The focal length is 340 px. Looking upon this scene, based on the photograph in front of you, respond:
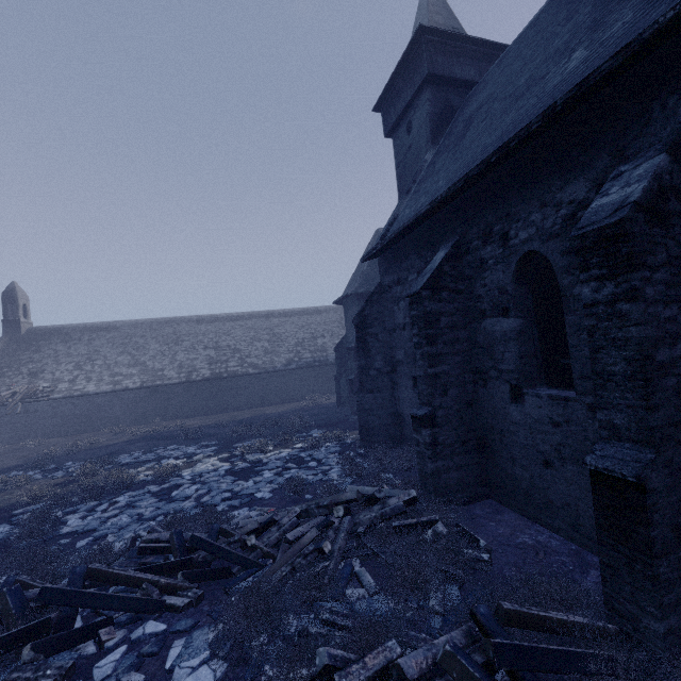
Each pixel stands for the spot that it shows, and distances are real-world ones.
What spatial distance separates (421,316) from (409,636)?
5.75 metres

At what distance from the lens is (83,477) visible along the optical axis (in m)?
13.0

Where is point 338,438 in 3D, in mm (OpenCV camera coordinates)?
(-68, 4164, 14406)

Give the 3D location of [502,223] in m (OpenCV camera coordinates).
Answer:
(3.29, -2.36, 6.91)

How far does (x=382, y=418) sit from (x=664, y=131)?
10273 millimetres

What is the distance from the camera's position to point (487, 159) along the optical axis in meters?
6.39

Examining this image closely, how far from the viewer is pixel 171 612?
5.42 metres

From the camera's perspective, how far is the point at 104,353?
28.8 metres

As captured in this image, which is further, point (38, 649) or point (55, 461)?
point (55, 461)

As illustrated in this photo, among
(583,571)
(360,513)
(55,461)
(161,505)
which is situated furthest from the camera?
(55,461)

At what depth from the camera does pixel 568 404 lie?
5.88 meters

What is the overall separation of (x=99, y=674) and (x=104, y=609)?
106cm

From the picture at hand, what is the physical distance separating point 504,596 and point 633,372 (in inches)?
133

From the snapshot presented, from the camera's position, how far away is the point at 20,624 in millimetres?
4977

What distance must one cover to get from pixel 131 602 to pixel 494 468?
7.36 metres

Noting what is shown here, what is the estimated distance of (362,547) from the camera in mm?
6551

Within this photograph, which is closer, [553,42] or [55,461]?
[553,42]

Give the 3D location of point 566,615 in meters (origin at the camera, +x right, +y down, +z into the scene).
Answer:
(2.71, 3.29, 4.08)

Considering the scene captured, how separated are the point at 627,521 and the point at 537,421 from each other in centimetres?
283

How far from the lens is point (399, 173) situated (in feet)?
51.6

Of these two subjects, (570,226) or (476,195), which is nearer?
(570,226)

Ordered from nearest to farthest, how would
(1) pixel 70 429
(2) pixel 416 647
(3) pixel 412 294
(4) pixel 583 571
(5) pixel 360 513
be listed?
(2) pixel 416 647
(4) pixel 583 571
(5) pixel 360 513
(3) pixel 412 294
(1) pixel 70 429

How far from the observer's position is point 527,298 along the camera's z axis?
695cm
